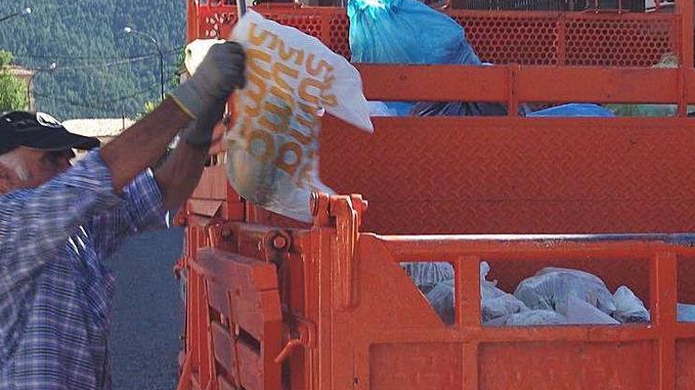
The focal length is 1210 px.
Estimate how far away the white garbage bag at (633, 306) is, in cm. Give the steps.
Edge pixels: (615, 290), (648, 322)
True size ≈ 12.4 cm
Size in pixels = √((648 − 615)² + (322 − 290)²) = 46 px
Depth = focal length × true size ÷ size in pixels = 1210 × 12.4 ÷ 46 = 326.2 cm
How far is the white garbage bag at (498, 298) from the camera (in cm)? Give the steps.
Edge pixels: (486, 261), (486, 324)
True size ≈ 16.4 cm
Size in pixels = 324 − 261 = 63 px
Depth = focal length × true size ÷ size in pixels = 1210 × 16.4 ÷ 63 = 315.0 cm
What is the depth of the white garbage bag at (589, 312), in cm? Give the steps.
Edge pixels: (564, 312), (620, 322)
True size ≈ 14.2 cm
Size in pixels = √((620 − 564)² + (322 − 312)²) = 57 px
Depth = focal length × true size ÷ size in pixels = 1210 × 14.2 ÷ 57 = 301.4 cm
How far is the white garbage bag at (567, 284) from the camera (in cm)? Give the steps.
Edge pixels: (513, 293), (614, 303)
True size ≈ 28.3 cm
Size in pixels = √((614 − 513)² + (303 − 293)²) = 101 px
Depth = focal length × true size ÷ size in pixels = 1210 × 28.3 ÷ 101 = 339.0 cm
